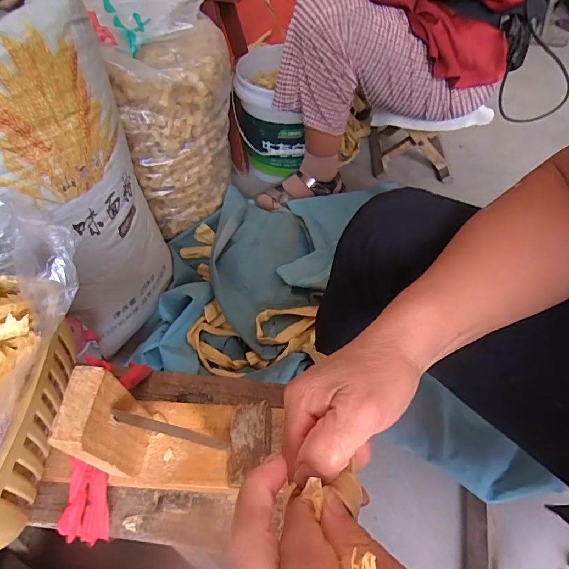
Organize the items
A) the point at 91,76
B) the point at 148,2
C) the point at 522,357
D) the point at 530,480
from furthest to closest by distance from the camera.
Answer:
1. the point at 148,2
2. the point at 530,480
3. the point at 91,76
4. the point at 522,357

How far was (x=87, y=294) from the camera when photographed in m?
0.575

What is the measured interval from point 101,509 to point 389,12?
84.8cm

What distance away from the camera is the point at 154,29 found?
0.651 m

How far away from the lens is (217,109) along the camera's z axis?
0.782m

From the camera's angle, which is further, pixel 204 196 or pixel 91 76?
pixel 204 196

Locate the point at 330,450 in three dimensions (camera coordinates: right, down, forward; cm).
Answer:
(2.3, 8.2, 20.2)

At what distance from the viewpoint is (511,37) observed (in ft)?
2.434

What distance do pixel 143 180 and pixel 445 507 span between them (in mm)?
754

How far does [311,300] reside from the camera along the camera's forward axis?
2.382 feet

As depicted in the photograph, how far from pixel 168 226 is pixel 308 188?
35.2cm

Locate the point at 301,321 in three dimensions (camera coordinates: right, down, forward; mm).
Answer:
(29, 64, 706)

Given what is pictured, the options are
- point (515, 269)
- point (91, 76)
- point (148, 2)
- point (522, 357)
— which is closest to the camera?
point (515, 269)

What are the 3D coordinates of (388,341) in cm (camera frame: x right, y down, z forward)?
(6.3, 3.4, 24.7)

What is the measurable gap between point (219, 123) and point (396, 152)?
1.755 feet

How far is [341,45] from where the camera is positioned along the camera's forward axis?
0.701 metres

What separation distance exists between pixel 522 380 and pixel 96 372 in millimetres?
347

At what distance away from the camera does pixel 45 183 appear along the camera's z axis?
451 millimetres

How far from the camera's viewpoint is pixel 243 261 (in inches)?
30.66

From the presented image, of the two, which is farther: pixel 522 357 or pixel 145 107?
pixel 145 107

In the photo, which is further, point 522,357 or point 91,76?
point 91,76

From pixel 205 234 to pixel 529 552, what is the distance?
78.6cm

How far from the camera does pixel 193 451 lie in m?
0.293
